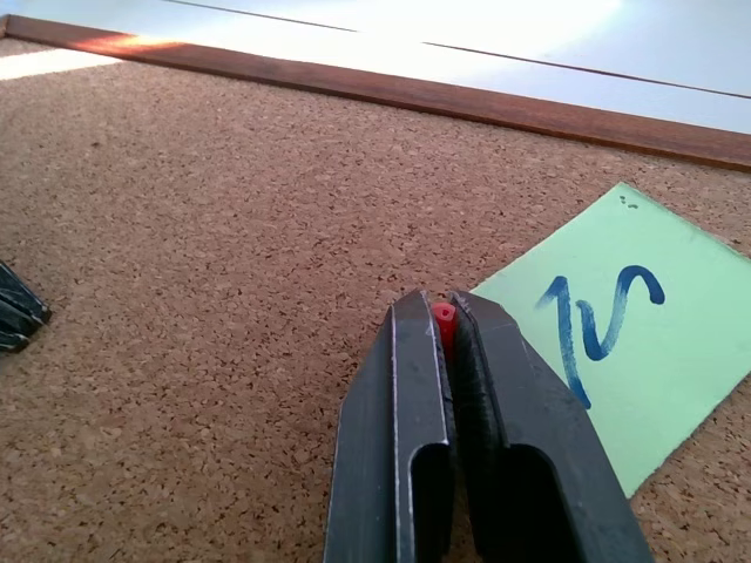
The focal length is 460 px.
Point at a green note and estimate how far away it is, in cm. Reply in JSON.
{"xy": [658, 364], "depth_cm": 10.0}
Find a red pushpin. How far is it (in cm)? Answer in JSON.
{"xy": [444, 311], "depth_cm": 9.3}
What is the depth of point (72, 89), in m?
0.189
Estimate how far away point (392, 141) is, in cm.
15.7
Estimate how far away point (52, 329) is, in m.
0.112
